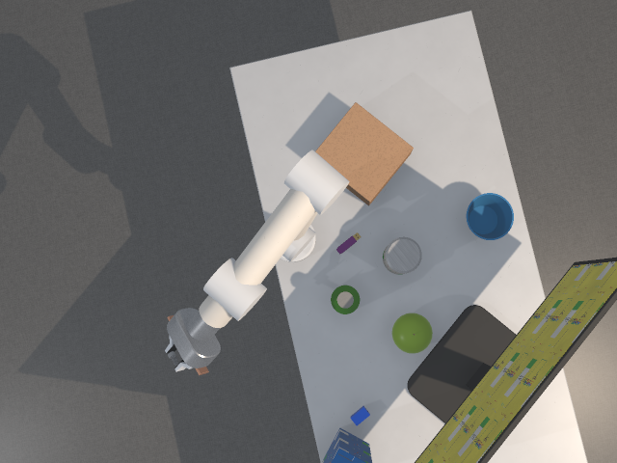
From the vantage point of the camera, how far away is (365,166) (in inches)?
57.05

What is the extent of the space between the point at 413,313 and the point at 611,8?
1214 mm

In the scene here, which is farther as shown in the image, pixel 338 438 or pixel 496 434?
pixel 338 438

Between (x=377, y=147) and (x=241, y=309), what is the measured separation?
1.472 feet

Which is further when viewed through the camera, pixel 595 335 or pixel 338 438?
pixel 595 335

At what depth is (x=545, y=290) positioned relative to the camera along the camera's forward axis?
2.078 metres

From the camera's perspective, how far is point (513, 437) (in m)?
1.469

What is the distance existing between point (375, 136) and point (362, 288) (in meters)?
0.298

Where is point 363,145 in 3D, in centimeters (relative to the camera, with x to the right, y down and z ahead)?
(10.5, -16.4, 145.2)

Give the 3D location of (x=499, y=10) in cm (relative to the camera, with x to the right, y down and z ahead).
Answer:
(53.8, -62.2, 214.2)

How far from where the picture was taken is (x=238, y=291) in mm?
1189

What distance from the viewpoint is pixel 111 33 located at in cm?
218.9

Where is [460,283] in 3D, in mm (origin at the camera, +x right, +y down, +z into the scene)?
(298, 101, 1496)

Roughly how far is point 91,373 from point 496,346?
1.167 meters

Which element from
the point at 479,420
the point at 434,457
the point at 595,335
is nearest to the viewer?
the point at 479,420

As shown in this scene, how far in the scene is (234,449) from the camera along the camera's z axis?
2.086 m

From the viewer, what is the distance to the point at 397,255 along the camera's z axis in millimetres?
1384

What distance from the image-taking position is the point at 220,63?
2.168 m

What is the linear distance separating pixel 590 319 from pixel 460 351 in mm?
461

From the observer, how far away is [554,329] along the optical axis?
3.805 feet

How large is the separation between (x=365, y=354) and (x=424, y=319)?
140 millimetres

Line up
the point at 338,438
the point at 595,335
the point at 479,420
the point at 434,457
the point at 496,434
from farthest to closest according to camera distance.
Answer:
1. the point at 595,335
2. the point at 338,438
3. the point at 434,457
4. the point at 479,420
5. the point at 496,434
